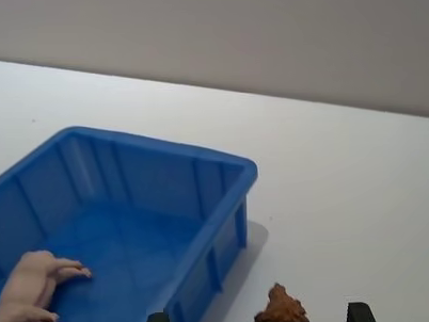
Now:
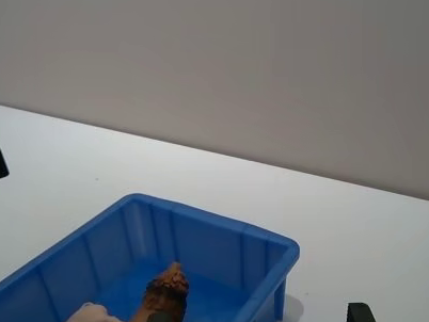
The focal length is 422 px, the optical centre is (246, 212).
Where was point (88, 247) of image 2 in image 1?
[23, 190]
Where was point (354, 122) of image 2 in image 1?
[309, 32]
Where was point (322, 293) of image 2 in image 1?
[286, 216]
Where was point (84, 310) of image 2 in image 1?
[29, 258]
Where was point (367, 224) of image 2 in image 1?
[329, 141]
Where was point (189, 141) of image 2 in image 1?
[132, 71]
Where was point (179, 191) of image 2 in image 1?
[126, 125]
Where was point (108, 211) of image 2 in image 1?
[41, 148]
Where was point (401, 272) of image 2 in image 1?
[367, 187]
